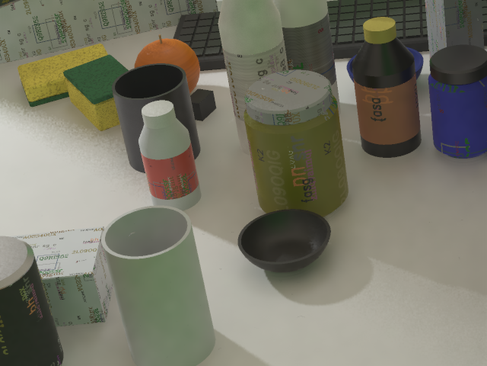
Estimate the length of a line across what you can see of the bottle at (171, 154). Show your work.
Actual size: about 4.6 cm
Endpoints: (143, 161), (191, 150)
Size in the image = sqrt((191 - 143)^2 + (161 - 150)^2) = 49 px
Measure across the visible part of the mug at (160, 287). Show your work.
Actual size: about 6.9 cm
Endpoints: (115, 297), (202, 279)
Size in the image = sqrt((202 - 115)^2 + (297 - 279)^2) = 89 px
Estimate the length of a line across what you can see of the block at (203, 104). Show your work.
Actual size: about 3.0 cm
Endpoints: (201, 89), (206, 116)
Size in the image = sqrt((206 - 201)^2 + (116 - 89)^2) = 27 px
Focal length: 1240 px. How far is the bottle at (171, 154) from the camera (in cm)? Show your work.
Depth = focal length * actual size / size in the image = 1240 * 4.6 / 49 = 116.4 cm
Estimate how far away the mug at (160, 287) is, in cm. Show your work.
Depth = focal length * actual size / size in the image = 1240 * 6.9 / 89 = 96.1 cm
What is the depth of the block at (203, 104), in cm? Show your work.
Depth = focal length * actual size / size in the image = 1240 * 3.0 / 27 = 137.8 cm
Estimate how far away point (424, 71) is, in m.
1.34
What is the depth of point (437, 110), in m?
1.16
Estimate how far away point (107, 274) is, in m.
1.08
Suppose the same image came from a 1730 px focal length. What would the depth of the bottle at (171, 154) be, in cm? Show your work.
Depth = focal length * actual size / size in the image = 1730 * 4.6 / 49 = 162.4 cm
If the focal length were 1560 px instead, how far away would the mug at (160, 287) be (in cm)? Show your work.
Depth = focal length * actual size / size in the image = 1560 * 6.9 / 89 = 120.9 cm
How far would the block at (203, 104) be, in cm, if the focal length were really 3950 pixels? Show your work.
Depth = focal length * actual size / size in the image = 3950 * 3.0 / 27 = 438.9 cm
